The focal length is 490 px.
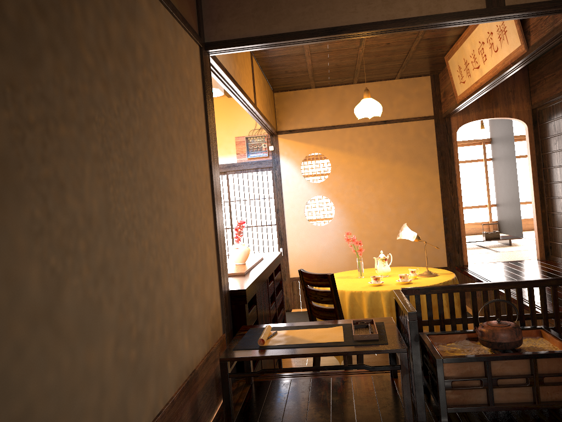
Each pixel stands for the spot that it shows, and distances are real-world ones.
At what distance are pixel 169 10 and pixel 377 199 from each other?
482 cm

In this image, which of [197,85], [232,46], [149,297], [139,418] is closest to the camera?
[139,418]

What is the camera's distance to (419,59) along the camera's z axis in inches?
228

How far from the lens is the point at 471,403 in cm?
216

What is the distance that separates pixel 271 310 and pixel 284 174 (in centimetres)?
291

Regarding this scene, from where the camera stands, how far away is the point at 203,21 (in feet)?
9.69

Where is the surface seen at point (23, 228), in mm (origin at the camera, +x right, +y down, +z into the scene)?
(-583, 72, 1101)

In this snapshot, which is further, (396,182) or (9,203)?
(396,182)

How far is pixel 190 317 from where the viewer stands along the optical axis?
2.26 metres

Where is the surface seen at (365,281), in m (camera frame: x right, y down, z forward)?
(0.79, 0.78, 4.54)

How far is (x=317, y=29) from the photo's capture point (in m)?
2.87

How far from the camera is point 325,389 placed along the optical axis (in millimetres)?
2678

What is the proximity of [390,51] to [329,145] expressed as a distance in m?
1.74

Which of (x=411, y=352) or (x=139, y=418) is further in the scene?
(x=411, y=352)

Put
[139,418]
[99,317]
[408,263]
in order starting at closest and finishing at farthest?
[99,317], [139,418], [408,263]

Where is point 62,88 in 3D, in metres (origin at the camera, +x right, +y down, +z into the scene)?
(-0.59, -0.29, 1.32)

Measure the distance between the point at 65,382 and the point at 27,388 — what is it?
5.9 inches

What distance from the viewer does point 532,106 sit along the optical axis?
253 inches

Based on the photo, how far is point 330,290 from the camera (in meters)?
3.49

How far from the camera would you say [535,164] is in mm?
6451

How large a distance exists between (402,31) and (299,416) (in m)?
2.21

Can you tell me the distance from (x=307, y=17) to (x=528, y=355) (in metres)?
2.12

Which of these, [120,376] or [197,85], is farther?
[197,85]
